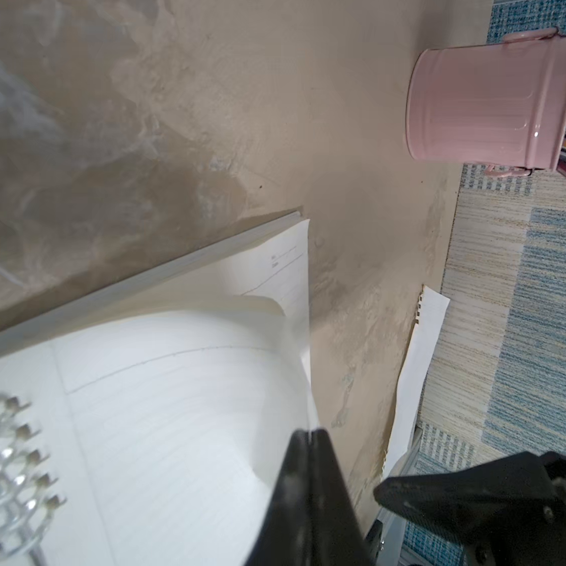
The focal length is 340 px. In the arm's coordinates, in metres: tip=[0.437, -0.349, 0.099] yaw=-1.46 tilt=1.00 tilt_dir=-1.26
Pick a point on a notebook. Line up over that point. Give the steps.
Notebook: pixel (52, 395)
Where the gripper would land: (166, 363)
Gap right in the image ≈ -0.036 m
Gap up in the image ≈ 0.009 m (as if seen from straight overhead; perspective puts the point's pixel below the landing spot)
Image right, in the arm's axes = (cos(yaw), sin(yaw)) = (cos(-1.46), sin(-1.46)) = (0.111, -0.994)
Image up, in the arm's axes = (-sin(yaw), cos(yaw)) = (0.994, 0.111)
Move = gap right × image right + gap up × image up = -0.036 × (0.111, -0.994) + 0.009 × (0.994, 0.111) = (0.005, 0.037) m
Goal = tip + move = (0.437, -0.349) + (0.005, 0.037) = (0.442, -0.312) m
Distance to move = √(0.005² + 0.037²) = 0.037 m
Lined up before moving (within 0.02 m)? 0.037 ≥ 0.02, so no
